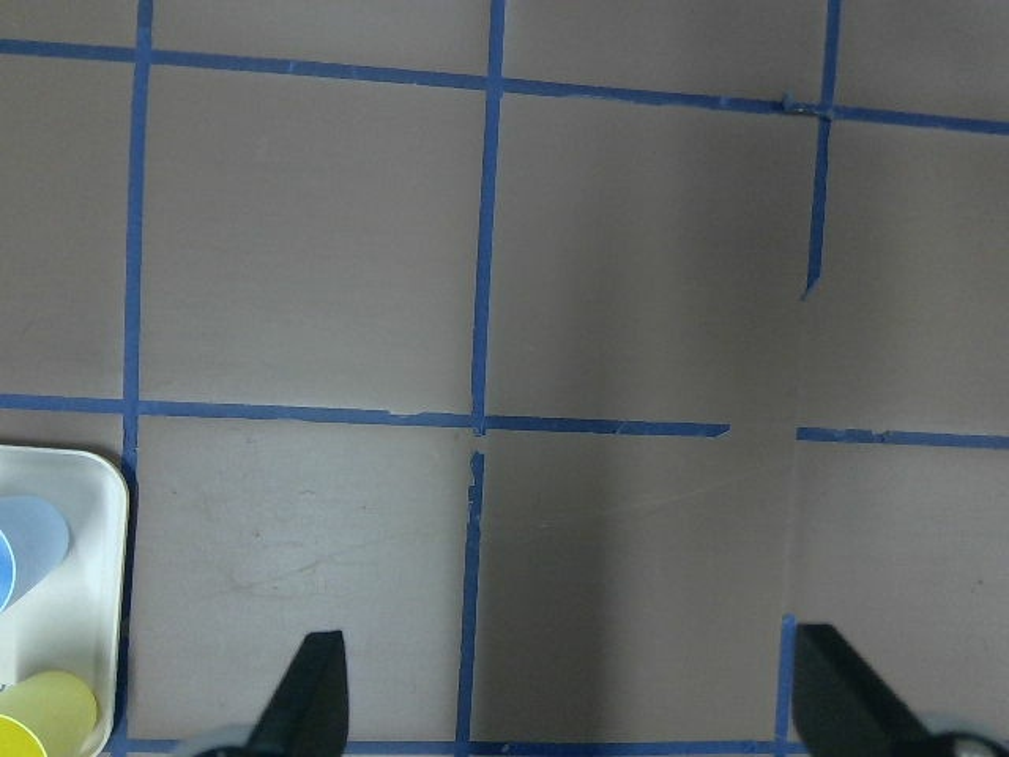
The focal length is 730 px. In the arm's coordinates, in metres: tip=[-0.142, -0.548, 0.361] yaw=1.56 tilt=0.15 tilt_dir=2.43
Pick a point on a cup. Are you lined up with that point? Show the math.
Cup: at (33, 527)
Spot straight below the gripper: (481, 463)
Gap right in the picture ≈ -0.286 m
Gap up in the picture ≈ -0.029 m
Picture right, in the arm's axes = (cos(yaw), sin(yaw)) = (cos(1.56), sin(1.56)) = (0.011, 1.000)
Picture up, in the arm's axes = (-sin(yaw), cos(yaw)) = (-1.000, 0.011)
Move = gap right × picture right + gap up × picture up = -0.286 × (0.011, 1.000) + (-0.029) × (-1.000, 0.011) = (0.026, -0.286) m
Target = tip + move = (-0.142, -0.548) + (0.026, -0.286) = (-0.116, -0.834) m
Distance to move = √(0.026² + (-0.286)²) = 0.287 m
Lined up (within 0.02 m)? 0.287 ≥ 0.02, so no
